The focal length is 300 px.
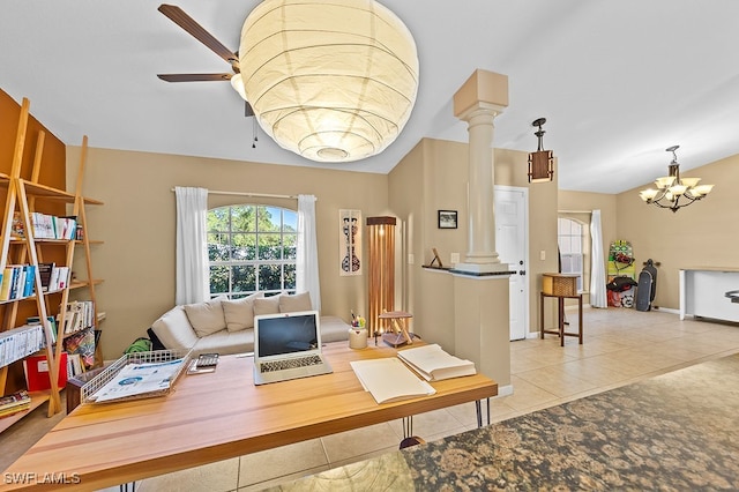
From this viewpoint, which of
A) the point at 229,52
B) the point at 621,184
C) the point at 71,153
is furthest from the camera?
the point at 621,184

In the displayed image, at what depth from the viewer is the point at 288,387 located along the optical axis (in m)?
1.26

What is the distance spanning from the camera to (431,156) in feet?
11.6

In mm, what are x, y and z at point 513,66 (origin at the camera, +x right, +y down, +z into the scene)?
(1166, -1456, 2471)

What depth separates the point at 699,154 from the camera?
4746mm

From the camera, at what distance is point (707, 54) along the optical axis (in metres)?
2.56

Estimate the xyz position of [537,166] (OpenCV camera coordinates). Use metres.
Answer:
(1.84, -0.87, 3.34)

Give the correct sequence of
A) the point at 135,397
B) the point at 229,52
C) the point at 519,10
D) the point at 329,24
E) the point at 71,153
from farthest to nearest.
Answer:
the point at 71,153, the point at 519,10, the point at 229,52, the point at 135,397, the point at 329,24

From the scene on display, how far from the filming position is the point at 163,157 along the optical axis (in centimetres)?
345

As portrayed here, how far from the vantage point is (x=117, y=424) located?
1.01 meters

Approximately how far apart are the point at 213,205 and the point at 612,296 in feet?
24.4

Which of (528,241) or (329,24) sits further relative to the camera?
(528,241)

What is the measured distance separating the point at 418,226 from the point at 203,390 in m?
2.82

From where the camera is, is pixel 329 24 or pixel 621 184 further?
pixel 621 184

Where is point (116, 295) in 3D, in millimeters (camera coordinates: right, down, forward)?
(-2739, 530, 3293)

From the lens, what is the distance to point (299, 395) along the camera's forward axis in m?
1.19

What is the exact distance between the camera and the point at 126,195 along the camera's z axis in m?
3.34

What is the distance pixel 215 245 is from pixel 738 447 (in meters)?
4.12

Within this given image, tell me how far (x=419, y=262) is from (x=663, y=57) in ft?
9.12

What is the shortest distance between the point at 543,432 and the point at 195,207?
3781 millimetres

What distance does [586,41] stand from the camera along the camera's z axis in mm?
2289

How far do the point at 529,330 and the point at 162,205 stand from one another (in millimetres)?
4883
